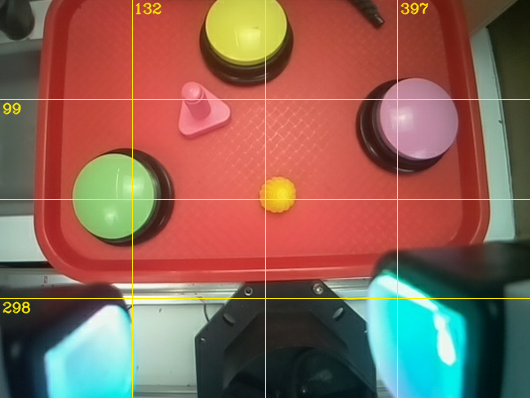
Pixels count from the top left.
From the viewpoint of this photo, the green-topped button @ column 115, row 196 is 25.3 cm away.
